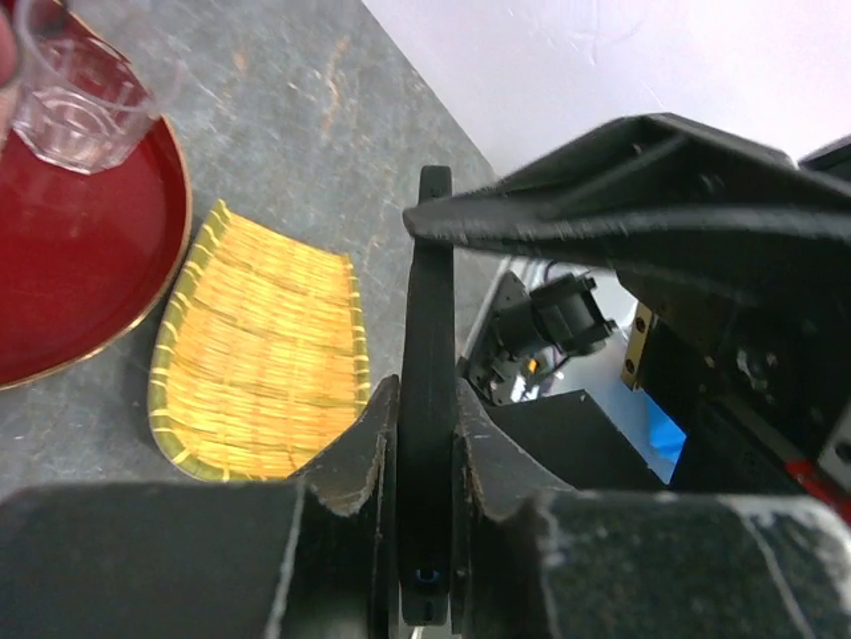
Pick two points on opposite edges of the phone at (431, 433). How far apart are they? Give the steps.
True size ≈ 1.1 cm
Edges: (400, 432), (451, 434)
Size in pixels = √((451 − 400)² + (434 − 432)²) = 51 px
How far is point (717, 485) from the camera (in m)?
0.162
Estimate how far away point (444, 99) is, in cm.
75.6
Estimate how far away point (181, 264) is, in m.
0.384
